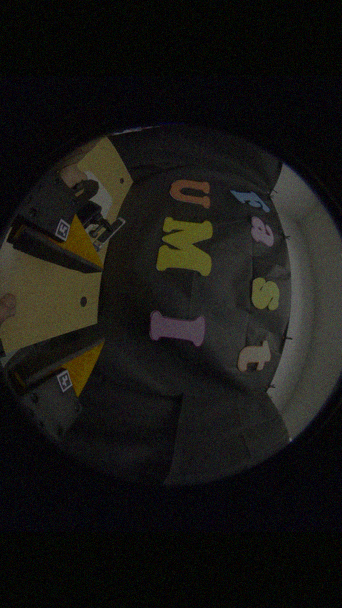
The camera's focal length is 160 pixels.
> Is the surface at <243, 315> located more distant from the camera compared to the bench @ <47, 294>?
Yes.
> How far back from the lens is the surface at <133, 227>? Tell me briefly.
0.853 m or so.
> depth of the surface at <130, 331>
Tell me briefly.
About 0.840 m.
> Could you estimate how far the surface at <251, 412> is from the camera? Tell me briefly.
The depth is 0.630 m.
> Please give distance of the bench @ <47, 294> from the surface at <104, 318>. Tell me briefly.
Around 0.439 m, point to point.
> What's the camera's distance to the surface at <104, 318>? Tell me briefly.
Approximately 0.867 m.
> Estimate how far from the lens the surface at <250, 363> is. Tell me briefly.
Depth: 0.754 m.
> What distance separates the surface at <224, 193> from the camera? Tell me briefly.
I'd estimate 0.798 m.
